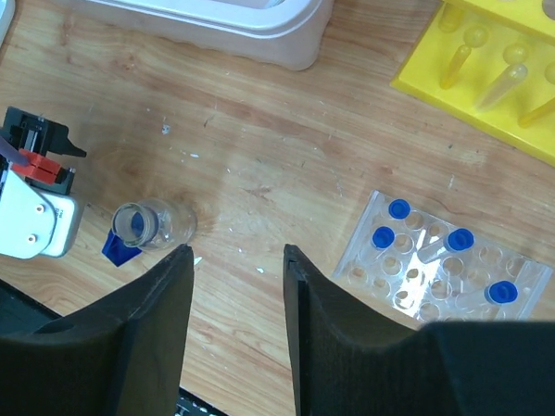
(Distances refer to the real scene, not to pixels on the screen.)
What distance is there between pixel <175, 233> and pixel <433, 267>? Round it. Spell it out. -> eight inches
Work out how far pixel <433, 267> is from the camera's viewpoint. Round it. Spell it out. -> thirteen inches
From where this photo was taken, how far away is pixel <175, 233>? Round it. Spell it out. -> thirteen inches
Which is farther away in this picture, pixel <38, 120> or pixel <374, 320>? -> pixel <38, 120>
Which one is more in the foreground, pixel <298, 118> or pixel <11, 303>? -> pixel <298, 118>
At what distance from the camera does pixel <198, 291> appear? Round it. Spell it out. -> fifteen inches
